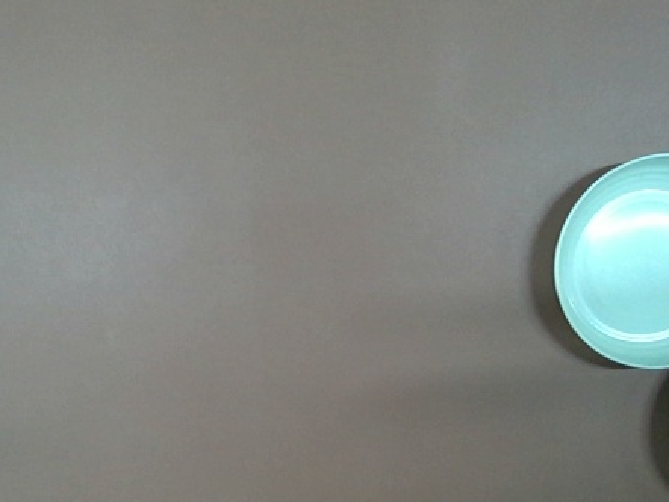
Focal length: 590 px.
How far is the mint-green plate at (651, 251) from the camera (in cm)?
54.8
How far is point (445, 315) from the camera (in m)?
0.57
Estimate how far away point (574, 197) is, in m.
0.56
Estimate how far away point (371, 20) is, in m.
0.54
